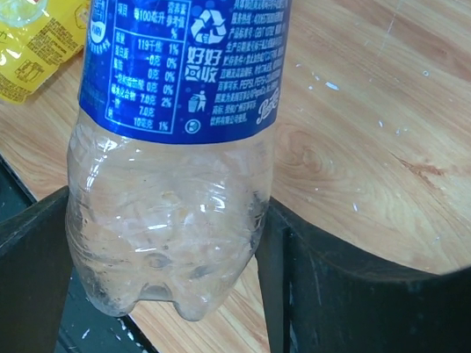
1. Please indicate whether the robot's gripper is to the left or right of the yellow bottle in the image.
right
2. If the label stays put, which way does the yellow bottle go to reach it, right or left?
right
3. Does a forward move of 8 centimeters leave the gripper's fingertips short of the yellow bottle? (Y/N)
Y
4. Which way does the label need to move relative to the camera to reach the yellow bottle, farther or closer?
farther
